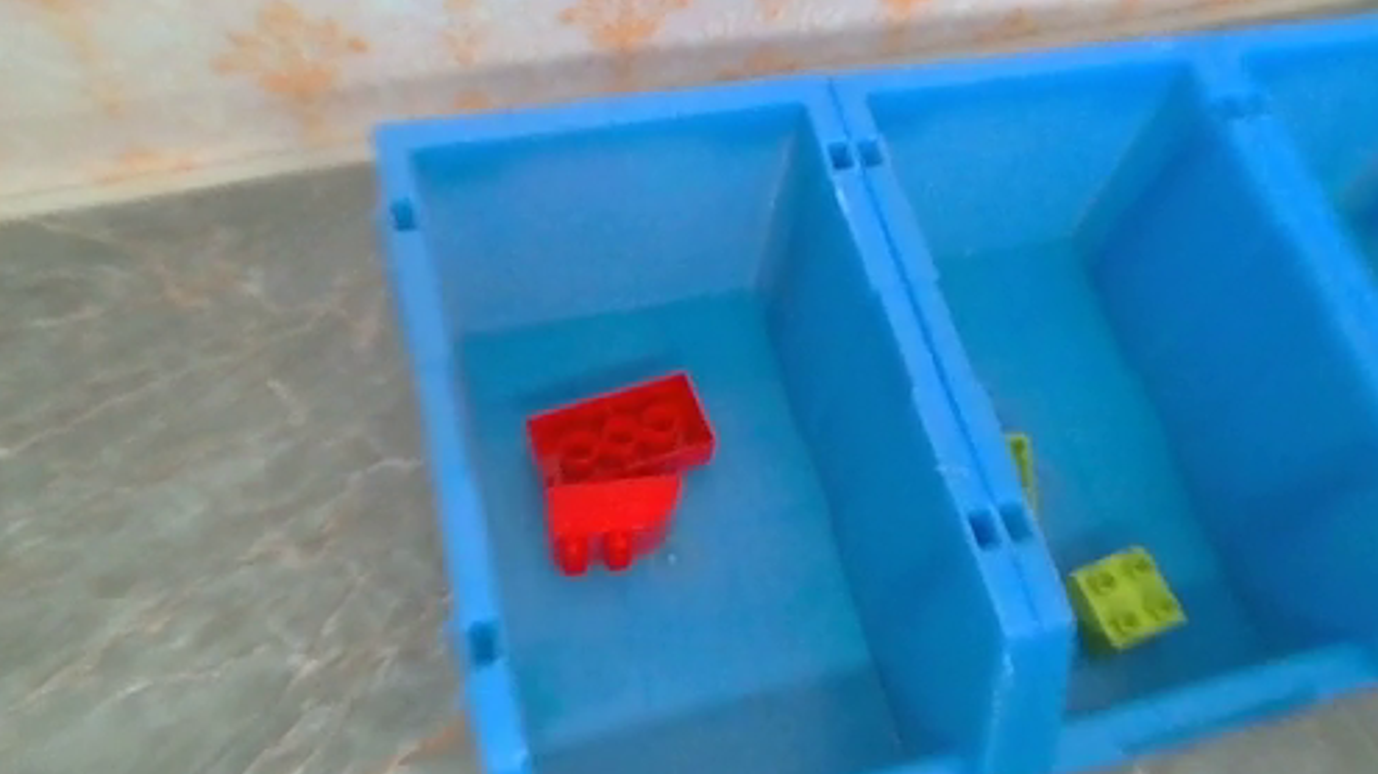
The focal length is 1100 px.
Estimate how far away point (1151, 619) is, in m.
0.40
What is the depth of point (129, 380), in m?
0.41
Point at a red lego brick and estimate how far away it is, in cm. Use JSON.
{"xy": [638, 430], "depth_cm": 41.2}
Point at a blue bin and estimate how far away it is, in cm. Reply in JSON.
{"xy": [830, 664], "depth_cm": 40.0}
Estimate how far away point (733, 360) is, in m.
0.45
